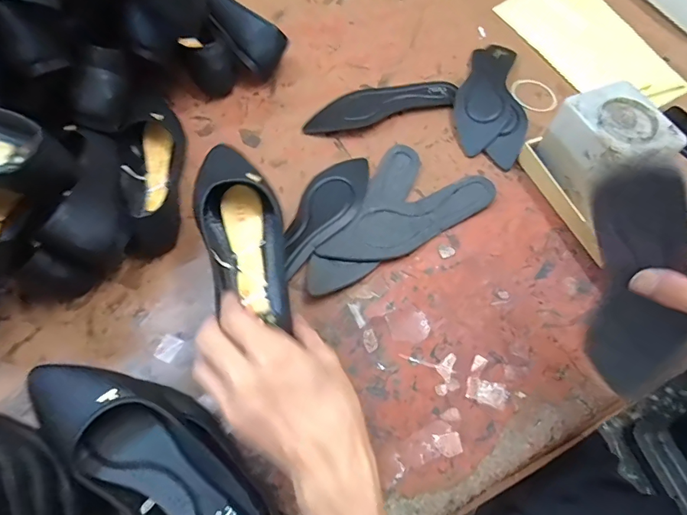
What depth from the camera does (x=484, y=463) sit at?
0.416 meters

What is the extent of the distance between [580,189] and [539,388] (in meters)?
0.256

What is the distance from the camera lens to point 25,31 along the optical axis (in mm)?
482

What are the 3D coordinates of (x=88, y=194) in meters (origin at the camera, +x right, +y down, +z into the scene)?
(-0.267, -0.066, 0.460)

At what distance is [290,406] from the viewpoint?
276mm

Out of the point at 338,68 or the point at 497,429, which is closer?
the point at 497,429

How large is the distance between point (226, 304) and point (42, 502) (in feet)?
0.698

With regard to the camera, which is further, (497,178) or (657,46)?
(657,46)

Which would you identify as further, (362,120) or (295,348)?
(362,120)

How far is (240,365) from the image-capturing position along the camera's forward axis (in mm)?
288

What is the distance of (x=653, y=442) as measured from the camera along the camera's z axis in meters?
0.988

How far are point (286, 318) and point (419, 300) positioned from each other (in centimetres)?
18.7

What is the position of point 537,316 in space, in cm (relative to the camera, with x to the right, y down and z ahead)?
(23.1, 7.1, 48.9)

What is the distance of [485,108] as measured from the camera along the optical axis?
61.5cm

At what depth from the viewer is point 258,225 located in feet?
1.458

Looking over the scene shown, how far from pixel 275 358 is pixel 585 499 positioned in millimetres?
416

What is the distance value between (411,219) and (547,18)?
0.532m

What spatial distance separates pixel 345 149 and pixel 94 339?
39.4cm

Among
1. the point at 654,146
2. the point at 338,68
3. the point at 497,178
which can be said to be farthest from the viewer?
the point at 338,68

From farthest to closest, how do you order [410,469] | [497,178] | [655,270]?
[497,178] > [410,469] > [655,270]

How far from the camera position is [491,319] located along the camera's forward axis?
1.600 ft

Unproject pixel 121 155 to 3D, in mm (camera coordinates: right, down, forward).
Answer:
(-287, -133, 567)

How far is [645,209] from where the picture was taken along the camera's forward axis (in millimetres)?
260
